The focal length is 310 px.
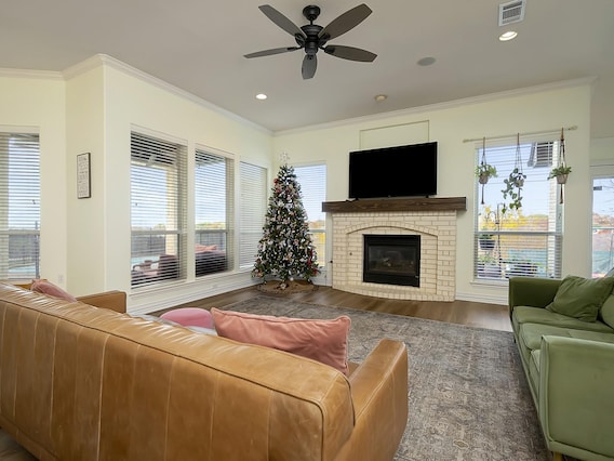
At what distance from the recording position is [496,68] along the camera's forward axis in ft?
12.8

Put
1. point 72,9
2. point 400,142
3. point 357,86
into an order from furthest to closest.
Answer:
point 400,142, point 357,86, point 72,9

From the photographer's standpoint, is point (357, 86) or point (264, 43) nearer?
point (264, 43)

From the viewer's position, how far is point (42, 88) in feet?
12.3

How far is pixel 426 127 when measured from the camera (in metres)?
5.17

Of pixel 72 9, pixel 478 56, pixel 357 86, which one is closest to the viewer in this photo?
pixel 72 9

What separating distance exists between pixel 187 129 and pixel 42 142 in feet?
5.91

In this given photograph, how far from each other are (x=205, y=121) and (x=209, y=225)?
167 centimetres

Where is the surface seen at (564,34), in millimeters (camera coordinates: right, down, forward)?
(2594, -1982, 3213)

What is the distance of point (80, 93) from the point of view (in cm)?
363

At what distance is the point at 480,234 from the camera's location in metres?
4.85

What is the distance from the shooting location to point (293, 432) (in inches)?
27.3

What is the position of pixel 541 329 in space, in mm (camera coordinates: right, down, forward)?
(1625, 689, 2210)

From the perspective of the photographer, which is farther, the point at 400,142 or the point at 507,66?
the point at 400,142

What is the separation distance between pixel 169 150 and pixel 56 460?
390 centimetres

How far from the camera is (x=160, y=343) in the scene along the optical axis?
0.94m

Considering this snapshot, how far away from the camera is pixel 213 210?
201 inches

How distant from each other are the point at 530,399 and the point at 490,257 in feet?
9.93

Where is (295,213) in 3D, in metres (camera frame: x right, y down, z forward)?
(-0.22, -0.31, 5.66)

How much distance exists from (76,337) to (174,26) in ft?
10.0

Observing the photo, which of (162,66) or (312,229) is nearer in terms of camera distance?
(162,66)

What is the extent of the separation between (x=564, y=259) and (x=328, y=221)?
356cm

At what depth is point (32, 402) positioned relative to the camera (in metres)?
1.25
